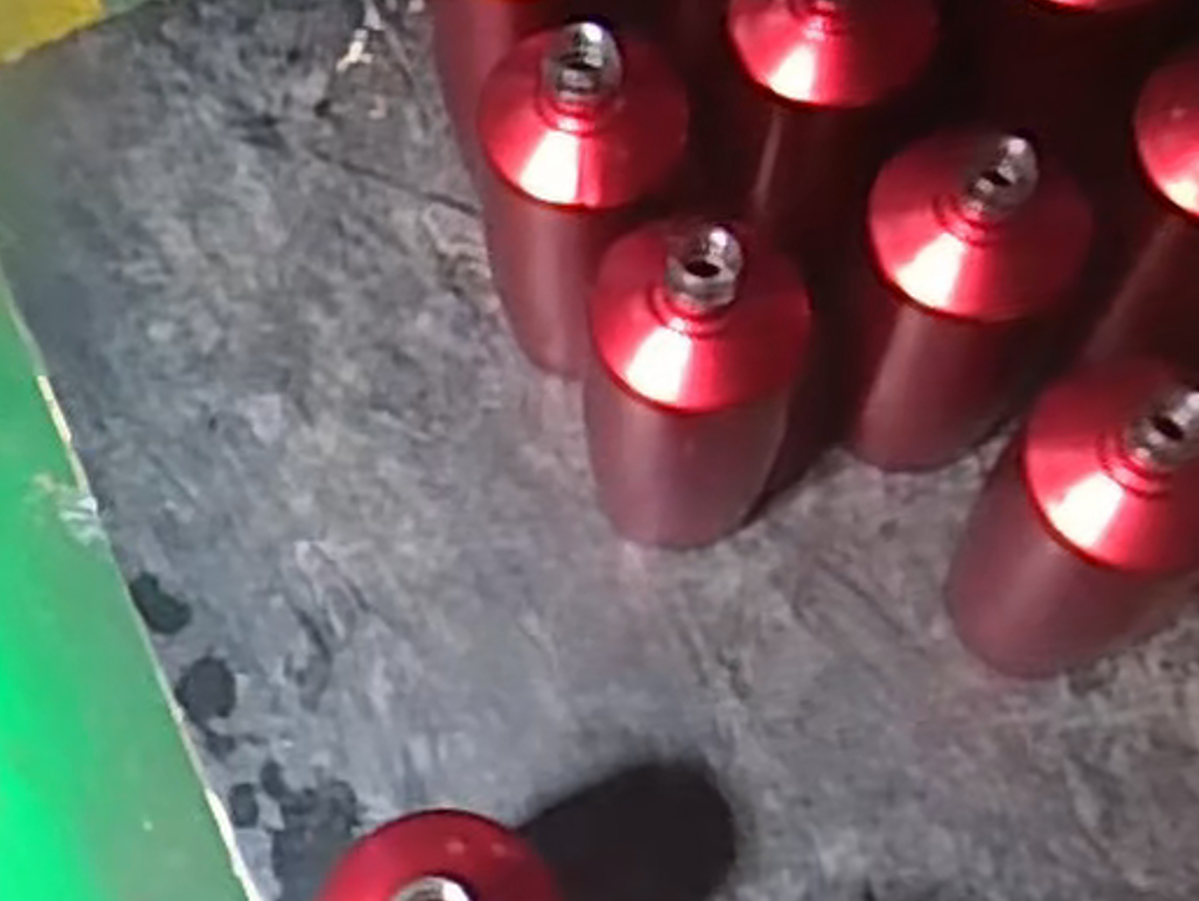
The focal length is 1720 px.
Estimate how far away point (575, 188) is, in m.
0.677
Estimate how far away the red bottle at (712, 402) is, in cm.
67.7
